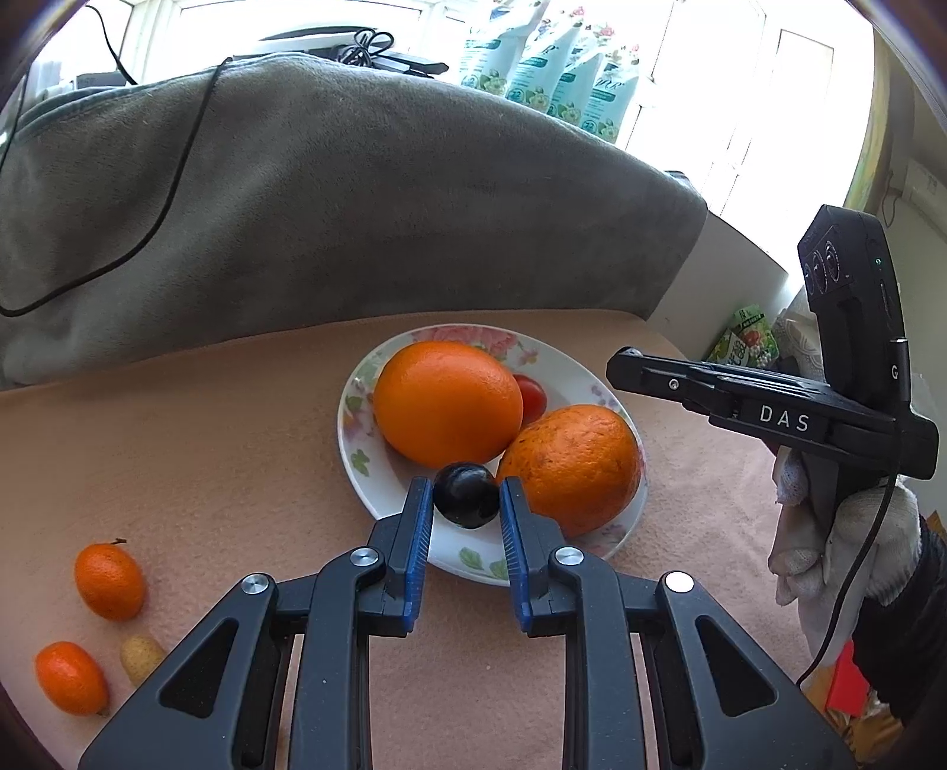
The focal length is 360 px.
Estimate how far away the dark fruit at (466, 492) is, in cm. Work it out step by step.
Real span ~ 2.3 cm
Opposite edges: (466, 462), (466, 528)
Apparent span = 528 - 462 = 66 px
Depth = focal length * real span / apparent span = 360 * 2.3 / 66 = 12.5 cm
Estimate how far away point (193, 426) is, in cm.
16.7
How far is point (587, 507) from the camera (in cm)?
13.7
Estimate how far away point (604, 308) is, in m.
0.39
